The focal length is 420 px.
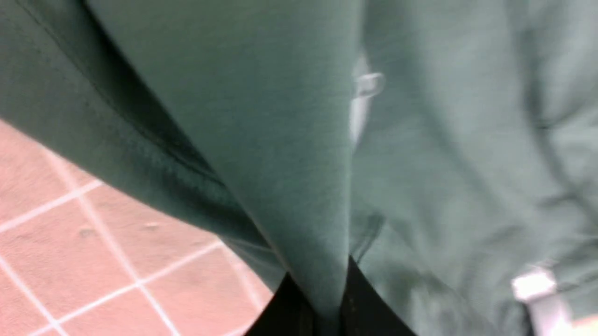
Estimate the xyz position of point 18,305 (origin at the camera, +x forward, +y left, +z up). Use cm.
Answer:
(19.6, 13.4, -6.0)

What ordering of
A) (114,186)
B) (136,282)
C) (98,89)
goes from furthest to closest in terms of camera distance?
(136,282)
(114,186)
(98,89)

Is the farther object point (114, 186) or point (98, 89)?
point (114, 186)

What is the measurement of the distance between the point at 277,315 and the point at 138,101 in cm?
11.6

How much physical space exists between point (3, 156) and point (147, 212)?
6.0 cm

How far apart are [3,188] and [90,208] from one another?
3.3 centimetres

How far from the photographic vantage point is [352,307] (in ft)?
0.281

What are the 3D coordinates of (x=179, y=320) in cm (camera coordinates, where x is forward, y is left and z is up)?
(21.7, 6.6, -7.4)

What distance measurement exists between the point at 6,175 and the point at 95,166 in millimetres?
33

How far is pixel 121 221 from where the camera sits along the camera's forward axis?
0.194 metres

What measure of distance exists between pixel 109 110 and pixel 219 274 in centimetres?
9.6

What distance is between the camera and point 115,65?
0.521ft

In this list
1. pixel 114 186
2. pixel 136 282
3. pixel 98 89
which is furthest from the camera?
pixel 136 282

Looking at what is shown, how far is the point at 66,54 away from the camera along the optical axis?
15.1 cm

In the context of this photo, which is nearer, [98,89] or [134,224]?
[98,89]

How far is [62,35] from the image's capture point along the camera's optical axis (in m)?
0.148

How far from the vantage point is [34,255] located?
18.9 centimetres

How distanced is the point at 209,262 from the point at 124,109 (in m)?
0.086

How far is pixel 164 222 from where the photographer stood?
0.657 ft

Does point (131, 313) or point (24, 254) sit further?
point (131, 313)

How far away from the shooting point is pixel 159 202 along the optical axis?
189 mm

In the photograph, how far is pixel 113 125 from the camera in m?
0.168

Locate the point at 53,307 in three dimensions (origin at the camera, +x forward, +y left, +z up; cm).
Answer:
(20.1, 12.0, -6.2)
